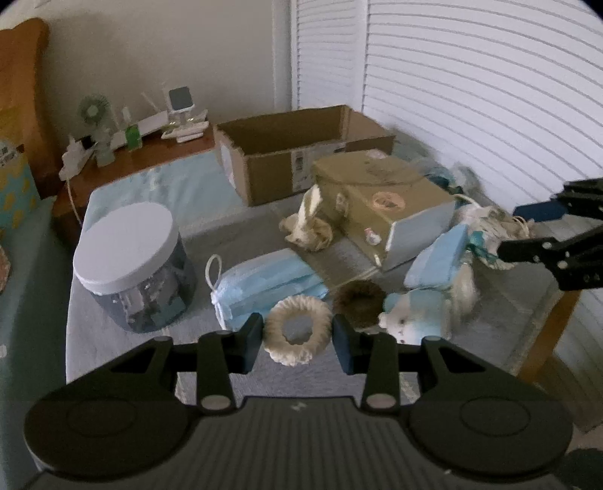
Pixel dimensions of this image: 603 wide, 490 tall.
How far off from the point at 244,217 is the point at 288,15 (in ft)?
2.95

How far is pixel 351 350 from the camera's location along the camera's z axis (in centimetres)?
9.9

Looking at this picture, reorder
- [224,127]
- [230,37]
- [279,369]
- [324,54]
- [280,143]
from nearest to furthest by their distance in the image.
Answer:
[279,369], [224,127], [280,143], [324,54], [230,37]

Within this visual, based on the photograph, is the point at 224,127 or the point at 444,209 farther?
the point at 224,127

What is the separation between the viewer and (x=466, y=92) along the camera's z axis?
13.10 inches

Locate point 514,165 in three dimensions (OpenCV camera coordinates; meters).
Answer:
(0.318, -0.129, 0.308)

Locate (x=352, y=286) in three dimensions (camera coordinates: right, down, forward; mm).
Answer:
(45, 28, 228)

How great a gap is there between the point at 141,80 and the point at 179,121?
24.1 cm

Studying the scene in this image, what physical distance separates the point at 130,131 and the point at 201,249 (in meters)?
0.60

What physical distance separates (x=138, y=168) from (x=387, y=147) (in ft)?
1.82

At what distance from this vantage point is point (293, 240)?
10.27 inches

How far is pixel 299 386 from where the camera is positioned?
0.595 ft

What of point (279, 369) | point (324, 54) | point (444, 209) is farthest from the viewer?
point (324, 54)

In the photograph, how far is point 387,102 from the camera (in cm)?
50.6

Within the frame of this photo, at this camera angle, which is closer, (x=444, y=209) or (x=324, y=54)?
(x=444, y=209)

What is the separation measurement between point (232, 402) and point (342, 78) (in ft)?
2.61

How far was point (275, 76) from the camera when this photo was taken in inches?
35.11

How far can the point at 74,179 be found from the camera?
0.57m

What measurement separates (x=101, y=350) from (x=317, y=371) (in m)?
0.19

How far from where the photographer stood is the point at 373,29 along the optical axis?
17.28 inches

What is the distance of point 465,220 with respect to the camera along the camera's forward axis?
0.898 feet

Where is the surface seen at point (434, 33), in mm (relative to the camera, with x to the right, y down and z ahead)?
(231, -372, 324)
